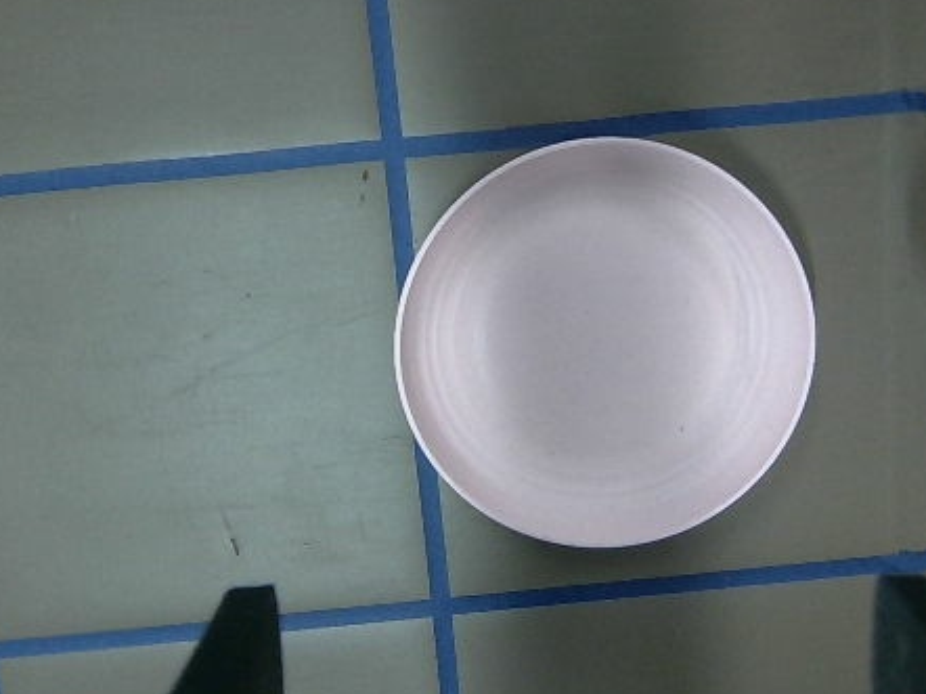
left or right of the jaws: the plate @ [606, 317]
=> Right
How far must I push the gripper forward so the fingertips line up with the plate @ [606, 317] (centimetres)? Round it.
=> Around 32 centimetres
